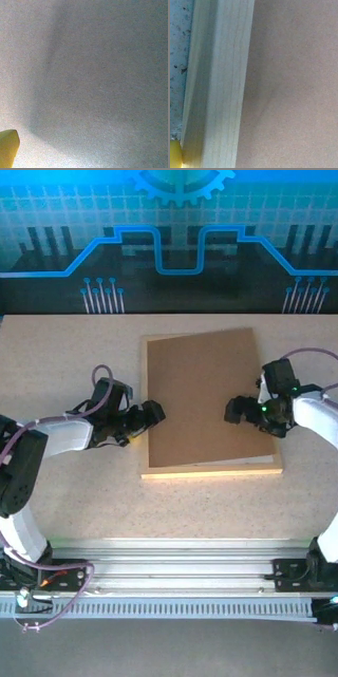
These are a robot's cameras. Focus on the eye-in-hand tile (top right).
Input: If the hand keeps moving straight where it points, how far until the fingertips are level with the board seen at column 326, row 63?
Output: ~7.3 centimetres
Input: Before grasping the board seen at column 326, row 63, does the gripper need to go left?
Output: no
